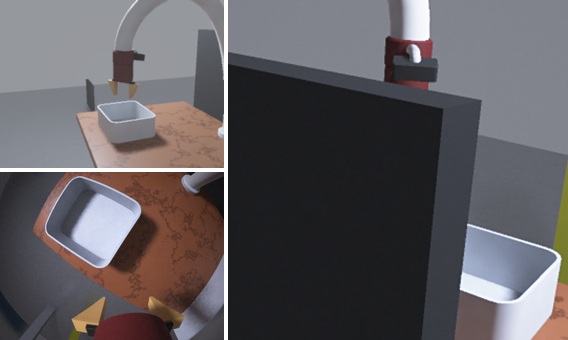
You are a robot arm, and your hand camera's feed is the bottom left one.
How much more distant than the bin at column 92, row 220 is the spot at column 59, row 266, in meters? Approx. 1.105 metres.
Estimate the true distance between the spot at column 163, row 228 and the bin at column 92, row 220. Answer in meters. Approx. 0.235 metres.
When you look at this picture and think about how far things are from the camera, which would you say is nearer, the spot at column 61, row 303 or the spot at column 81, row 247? The spot at column 81, row 247.
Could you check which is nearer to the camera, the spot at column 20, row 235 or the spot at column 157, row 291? The spot at column 157, row 291.
